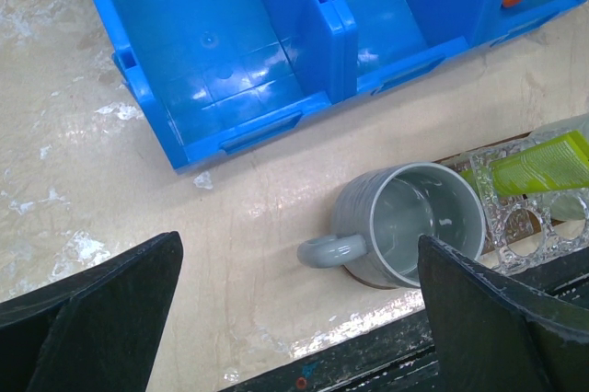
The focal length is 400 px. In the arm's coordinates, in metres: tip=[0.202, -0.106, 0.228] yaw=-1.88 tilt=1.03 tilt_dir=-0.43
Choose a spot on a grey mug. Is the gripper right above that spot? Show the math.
Grey mug: pixel (406, 201)
Where the gripper would land: (258, 245)
Error right in the picture ≈ 0.130 m
Error up in the picture ≈ 0.040 m
Picture right, in the arm's axes = (cos(yaw), sin(yaw)) = (cos(-1.88), sin(-1.88)) = (-0.304, -0.953)
Picture up, in the arm's axes = (-sin(yaw), cos(yaw)) = (0.953, -0.304)
Move = error right · picture right + error up · picture up = 0.130 · (-0.304, -0.953) + 0.040 · (0.953, -0.304) = (-0.001, -0.136) m
Target = tip + move = (0.202, -0.106) + (-0.001, -0.136) = (0.201, -0.242) m
Length of the move = √((-0.001)² + (-0.136)²) = 0.136 m
Lined up (within 0.02 m)? 0.136 ≥ 0.02, so no
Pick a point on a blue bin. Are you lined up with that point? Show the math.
Blue bin: pixel (257, 37)
Where the gripper would land: (258, 245)
Error right in the picture ≈ -0.009 m
Error up in the picture ≈ 0.202 m
Picture right, in the arm's axes = (cos(yaw), sin(yaw)) = (cos(-1.88), sin(-1.88)) = (-0.304, -0.953)
Picture up, in the arm's axes = (-sin(yaw), cos(yaw)) = (0.953, -0.304)
Move = error right · picture right + error up · picture up = -0.009 · (-0.304, -0.953) + 0.202 · (0.953, -0.304) = (0.195, -0.053) m
Target = tip + move = (0.202, -0.106) + (0.195, -0.053) = (0.397, -0.159) m
Length of the move = √(0.195² + (-0.053)²) = 0.202 m
Lined up (within 0.02 m)? 0.202 ≥ 0.02, so no
